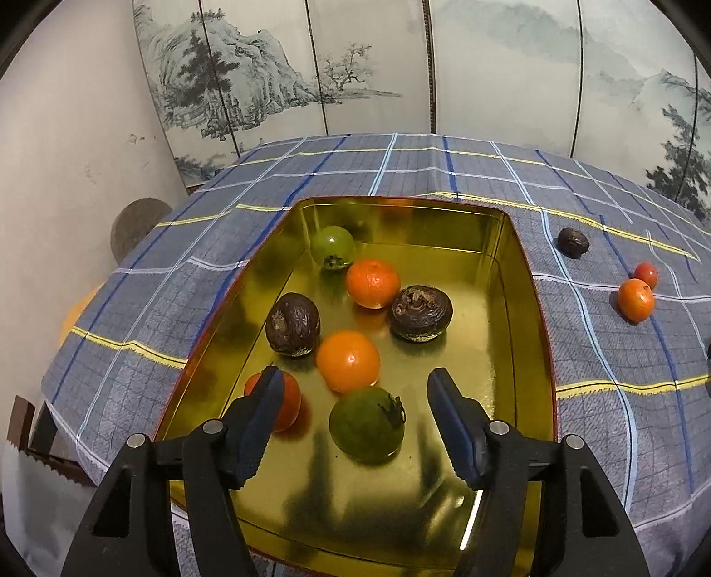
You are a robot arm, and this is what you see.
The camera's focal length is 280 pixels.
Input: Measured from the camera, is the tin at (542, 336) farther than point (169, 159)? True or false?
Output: False
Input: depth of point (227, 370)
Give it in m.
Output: Close to 0.156 m.
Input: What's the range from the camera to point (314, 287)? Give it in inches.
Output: I'd estimate 8.8 in.
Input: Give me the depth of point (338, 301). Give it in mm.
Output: I'd estimate 210 mm.
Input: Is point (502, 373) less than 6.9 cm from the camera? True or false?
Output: False
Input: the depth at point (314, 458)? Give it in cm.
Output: 13.1 cm from the camera.
